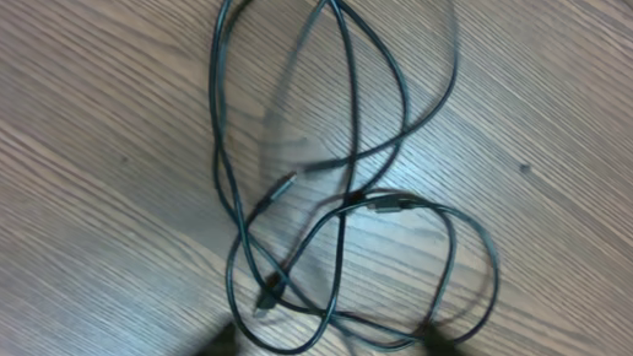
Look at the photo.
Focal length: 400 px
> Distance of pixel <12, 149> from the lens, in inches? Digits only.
12.5
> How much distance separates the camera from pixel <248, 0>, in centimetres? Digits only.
31.7
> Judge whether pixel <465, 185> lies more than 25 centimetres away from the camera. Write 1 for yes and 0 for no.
1
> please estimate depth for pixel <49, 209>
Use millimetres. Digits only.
323
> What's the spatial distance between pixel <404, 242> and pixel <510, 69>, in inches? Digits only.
6.8
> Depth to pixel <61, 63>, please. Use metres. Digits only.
0.314
